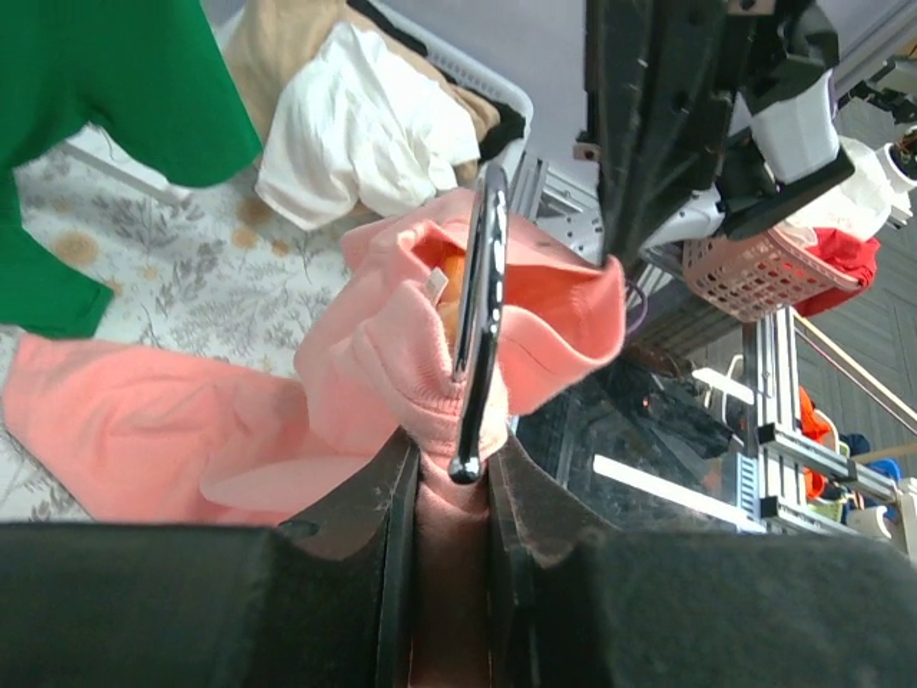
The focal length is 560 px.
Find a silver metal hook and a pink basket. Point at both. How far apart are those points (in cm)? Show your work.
Silver metal hook: at (485, 264), depth ≈ 10.4 cm
Pink basket: at (750, 278), depth ≈ 80.4 cm
Offset across the image ≈ 42.4 cm
Depth offset = 80.4 - 10.4 = 70.0 cm
Straight-line distance = √(offset across the image² + depth offset²) = √(42.4² + 70.0²) = 81.8 cm
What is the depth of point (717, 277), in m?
0.826
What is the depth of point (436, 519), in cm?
10.5
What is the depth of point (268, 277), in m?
0.615
